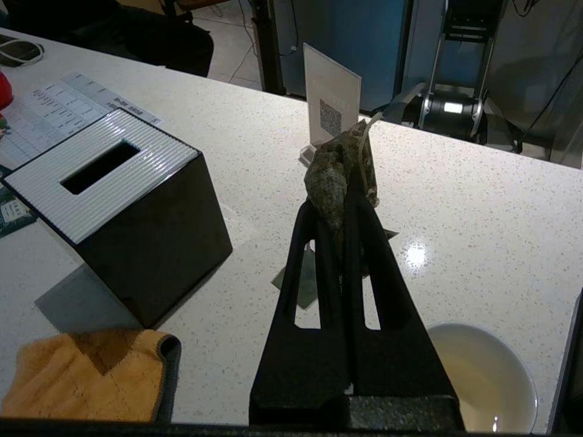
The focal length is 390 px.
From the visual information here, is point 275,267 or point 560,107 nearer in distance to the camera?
point 275,267

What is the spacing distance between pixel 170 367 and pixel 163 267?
0.324ft

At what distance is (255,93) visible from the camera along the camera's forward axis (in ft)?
2.228

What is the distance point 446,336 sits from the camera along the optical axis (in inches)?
11.64

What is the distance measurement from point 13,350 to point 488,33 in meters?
1.220

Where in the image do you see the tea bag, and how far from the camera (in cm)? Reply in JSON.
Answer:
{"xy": [338, 173], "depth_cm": 11.3}

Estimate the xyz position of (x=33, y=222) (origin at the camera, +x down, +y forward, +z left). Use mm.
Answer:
(5, 532, 347)

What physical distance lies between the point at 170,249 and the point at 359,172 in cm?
30.5

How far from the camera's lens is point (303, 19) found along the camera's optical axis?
5.664 ft

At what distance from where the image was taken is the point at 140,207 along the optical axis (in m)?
0.335

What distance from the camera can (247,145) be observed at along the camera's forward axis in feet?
1.958

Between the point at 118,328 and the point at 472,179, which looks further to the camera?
the point at 472,179

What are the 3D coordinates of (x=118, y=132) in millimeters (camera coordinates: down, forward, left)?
(-85, 392, 172)

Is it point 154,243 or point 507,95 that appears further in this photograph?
point 507,95

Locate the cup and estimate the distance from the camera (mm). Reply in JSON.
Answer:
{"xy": [484, 377], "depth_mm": 298}

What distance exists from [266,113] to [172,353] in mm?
400

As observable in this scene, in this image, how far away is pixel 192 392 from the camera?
37.6 cm

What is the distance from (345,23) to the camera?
166.8cm

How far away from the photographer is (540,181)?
0.499m
